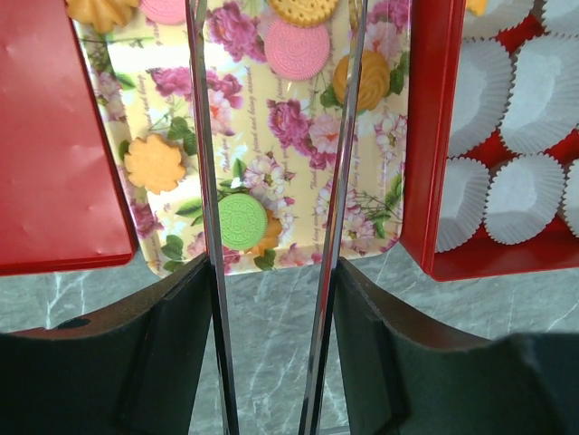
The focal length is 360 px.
closer to the fingertips — the red lid or the floral tray near [276, 126]? Answer in JSON.
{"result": "floral tray"}

Which way must the orange cookie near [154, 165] move to reach the red lid, left or right? Answer in JSON.
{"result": "left"}

If the gripper moves 4.7 cm straight forward, do its fingertips undershoot the position level with the orange cookie? Answer in JSON.
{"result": true}

